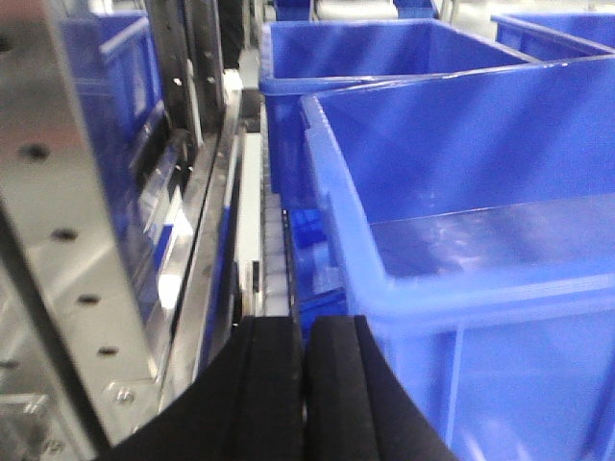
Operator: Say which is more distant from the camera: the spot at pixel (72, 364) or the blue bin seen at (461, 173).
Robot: the blue bin seen at (461, 173)
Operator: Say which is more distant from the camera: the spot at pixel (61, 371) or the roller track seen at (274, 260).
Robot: the roller track seen at (274, 260)
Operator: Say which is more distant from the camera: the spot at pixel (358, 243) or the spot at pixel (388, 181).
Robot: the spot at pixel (388, 181)
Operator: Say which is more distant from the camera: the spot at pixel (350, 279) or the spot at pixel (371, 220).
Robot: the spot at pixel (371, 220)
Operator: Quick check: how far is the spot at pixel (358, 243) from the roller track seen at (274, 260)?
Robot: approximately 0.310 m
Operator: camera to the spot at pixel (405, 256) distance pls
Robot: approximately 0.514 m
